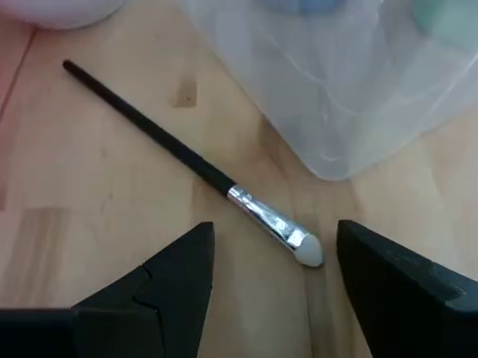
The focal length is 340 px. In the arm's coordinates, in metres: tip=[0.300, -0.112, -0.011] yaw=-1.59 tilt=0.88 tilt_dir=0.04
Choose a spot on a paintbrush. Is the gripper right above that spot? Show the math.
Paintbrush: pixel (294, 236)
Where the gripper would land: (282, 242)
Offset right in the picture: about 0.004 m
Offset up in the picture: about 0.002 m
Picture right, in the arm's axes = (cos(yaw), sin(yaw)) = (cos(-1.59), sin(-1.59)) = (-0.019, -1.000)
Picture up, in the arm's axes = (-sin(yaw), cos(yaw)) = (1.000, -0.019)
Move = offset right * picture right + offset up * picture up = 0.004 * (-0.019, -1.000) + 0.002 * (1.000, -0.019) = (0.002, -0.004) m
Goal = tip + move = (0.300, -0.112) + (0.002, -0.004) = (0.302, -0.116) m
Length of the move = sqrt(0.002^2 + (-0.004)^2) = 0.004 m
Lined up (within 0.02 m)? 0.004 < 0.02, so yes
